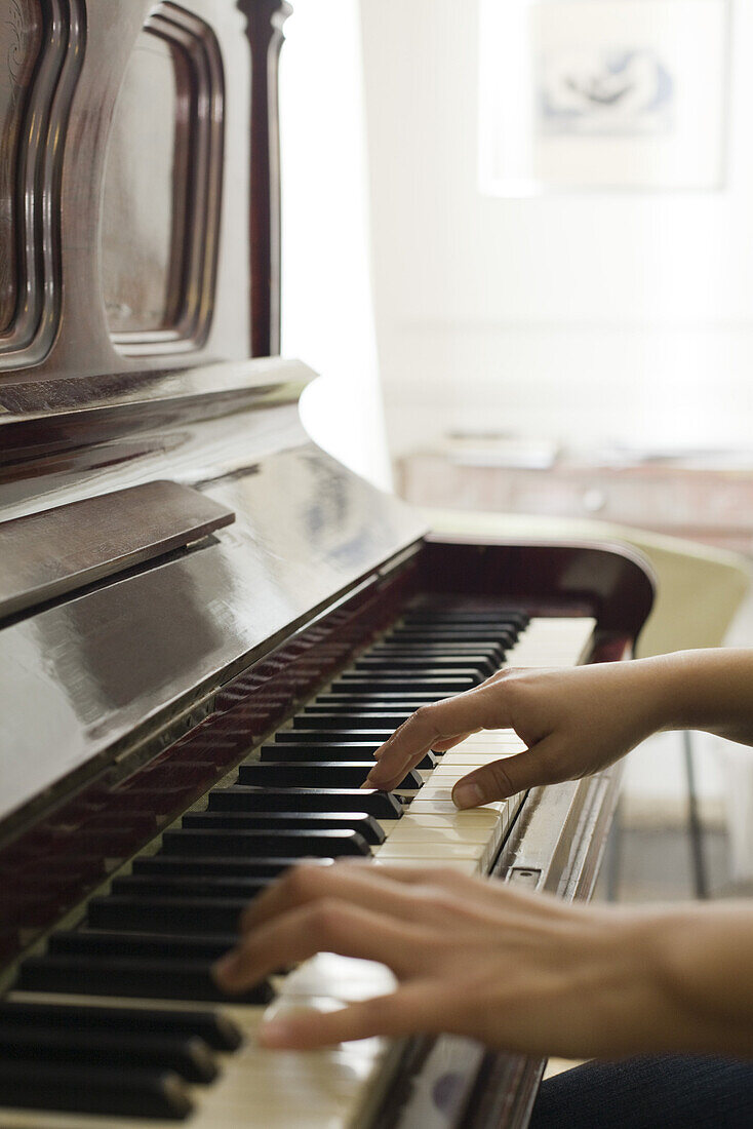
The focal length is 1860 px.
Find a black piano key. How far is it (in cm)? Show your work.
Pixel: (130, 970)
Opposite edges: (22, 966), (268, 981)
Size in pixels = √((268 - 22)² + (981 - 966)²) = 246 px
True size ≈ 9.3 cm
Distance = focal length · true size / size in pixels = 1860 · 9.3 / 246 = 70.3 cm
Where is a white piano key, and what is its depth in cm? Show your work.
Pixel: (435, 851)
Opposite edges: (379, 850), (487, 851)
Size in pixels = √((487 - 379)² + (851 - 850)²) = 108 px
True size ≈ 4.9 cm
Distance = focal length · true size / size in pixels = 1860 · 4.9 / 108 = 84.4 cm
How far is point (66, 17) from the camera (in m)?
1.02
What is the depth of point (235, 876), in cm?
79.3
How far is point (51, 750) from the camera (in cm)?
74.8
